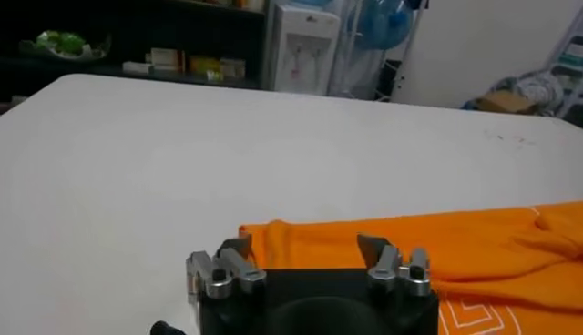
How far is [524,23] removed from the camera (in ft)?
6.668

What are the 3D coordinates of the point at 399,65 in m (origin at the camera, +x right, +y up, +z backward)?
(0.675, 0.675, -1.912)

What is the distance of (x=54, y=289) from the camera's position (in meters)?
0.214

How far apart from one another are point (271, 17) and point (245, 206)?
1569 mm

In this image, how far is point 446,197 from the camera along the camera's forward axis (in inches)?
15.69

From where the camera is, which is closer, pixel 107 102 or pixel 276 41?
pixel 107 102

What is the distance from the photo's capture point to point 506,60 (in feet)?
7.113

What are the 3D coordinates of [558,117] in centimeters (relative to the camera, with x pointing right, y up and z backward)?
(189.2, 37.5, -211.7)

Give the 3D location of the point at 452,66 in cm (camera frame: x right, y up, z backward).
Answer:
(113.6, 74.3, -213.4)

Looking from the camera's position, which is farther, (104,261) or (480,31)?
(480,31)

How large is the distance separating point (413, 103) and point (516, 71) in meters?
0.815

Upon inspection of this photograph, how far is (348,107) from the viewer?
24.85 inches

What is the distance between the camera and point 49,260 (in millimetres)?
232

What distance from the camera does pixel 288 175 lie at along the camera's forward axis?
385 millimetres

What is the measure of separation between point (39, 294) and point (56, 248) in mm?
43

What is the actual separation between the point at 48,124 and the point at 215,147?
22.3 centimetres

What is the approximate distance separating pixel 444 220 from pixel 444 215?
1.0cm

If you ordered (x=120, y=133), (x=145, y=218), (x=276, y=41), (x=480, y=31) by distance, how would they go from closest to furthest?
(x=145, y=218) < (x=120, y=133) < (x=276, y=41) < (x=480, y=31)

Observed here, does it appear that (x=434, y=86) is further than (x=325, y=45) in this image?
Yes

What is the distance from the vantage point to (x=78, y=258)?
23.8 cm

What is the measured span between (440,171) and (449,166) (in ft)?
0.108

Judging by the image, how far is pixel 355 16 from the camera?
1.577m

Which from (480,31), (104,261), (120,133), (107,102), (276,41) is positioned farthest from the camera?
(480,31)
